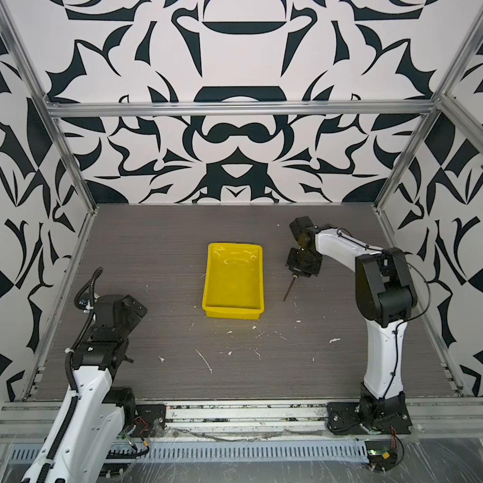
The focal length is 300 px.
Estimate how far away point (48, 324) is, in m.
0.97
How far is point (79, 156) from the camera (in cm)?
111.2
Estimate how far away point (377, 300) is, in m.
0.57
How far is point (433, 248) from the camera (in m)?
0.96
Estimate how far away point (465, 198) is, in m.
0.85
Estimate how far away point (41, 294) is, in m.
0.92
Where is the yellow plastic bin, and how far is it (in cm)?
(232, 289), 99.2 cm
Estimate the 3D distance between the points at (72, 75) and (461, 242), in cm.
121.4
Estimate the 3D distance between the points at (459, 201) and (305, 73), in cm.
57.3
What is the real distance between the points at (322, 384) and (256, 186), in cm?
72.5
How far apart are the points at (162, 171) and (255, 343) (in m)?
0.71
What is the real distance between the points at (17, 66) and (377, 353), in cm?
115.0
